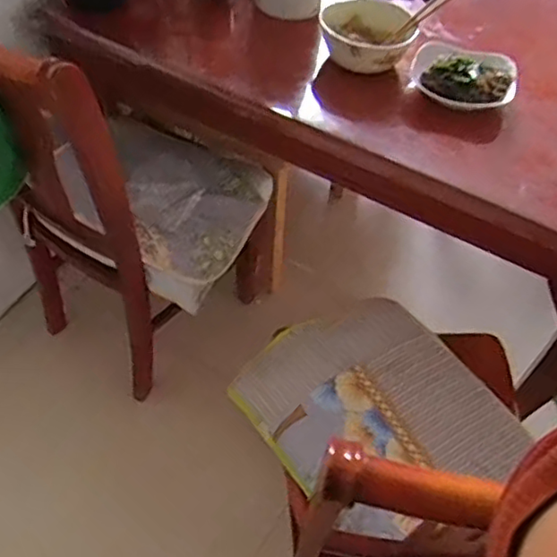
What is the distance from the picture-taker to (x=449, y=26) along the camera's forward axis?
127.9cm

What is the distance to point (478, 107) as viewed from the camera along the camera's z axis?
1090mm

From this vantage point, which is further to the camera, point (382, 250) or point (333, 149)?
point (382, 250)

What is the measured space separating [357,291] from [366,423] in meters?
1.182

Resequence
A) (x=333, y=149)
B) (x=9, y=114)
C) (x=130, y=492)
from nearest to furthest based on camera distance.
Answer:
(x=9, y=114), (x=333, y=149), (x=130, y=492)

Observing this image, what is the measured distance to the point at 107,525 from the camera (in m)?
1.417

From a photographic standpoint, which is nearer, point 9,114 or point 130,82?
point 9,114

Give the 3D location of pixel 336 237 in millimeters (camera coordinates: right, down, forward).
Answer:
(184, -130, 2024)

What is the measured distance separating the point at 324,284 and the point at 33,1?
1322 millimetres

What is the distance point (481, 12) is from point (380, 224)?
0.666m

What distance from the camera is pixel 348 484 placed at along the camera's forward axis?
0.469 metres

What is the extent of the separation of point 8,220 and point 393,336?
0.896 metres

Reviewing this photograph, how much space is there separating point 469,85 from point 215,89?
44.3 centimetres

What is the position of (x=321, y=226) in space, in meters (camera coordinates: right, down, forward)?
(0.135, -0.167, 2.025)

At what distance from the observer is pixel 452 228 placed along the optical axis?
105.7 centimetres

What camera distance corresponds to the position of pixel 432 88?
111.0 cm

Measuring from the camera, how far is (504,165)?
1.051m

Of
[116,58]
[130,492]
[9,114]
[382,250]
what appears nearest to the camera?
[9,114]

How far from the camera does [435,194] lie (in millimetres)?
1023

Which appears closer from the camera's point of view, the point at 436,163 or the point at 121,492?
the point at 436,163

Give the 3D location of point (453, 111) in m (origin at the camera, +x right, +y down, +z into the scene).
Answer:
(0.304, -0.290, 1.110)

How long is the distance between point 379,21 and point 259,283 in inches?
26.06

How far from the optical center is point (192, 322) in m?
1.454
